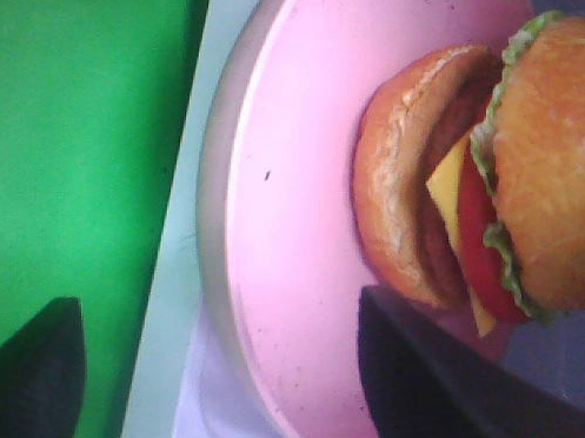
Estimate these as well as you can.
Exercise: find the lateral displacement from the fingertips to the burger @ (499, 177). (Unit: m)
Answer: 0.097 right
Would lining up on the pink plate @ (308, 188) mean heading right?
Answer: yes
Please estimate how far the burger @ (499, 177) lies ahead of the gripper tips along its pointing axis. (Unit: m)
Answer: 0.084
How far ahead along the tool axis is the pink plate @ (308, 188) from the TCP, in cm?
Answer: 10.7
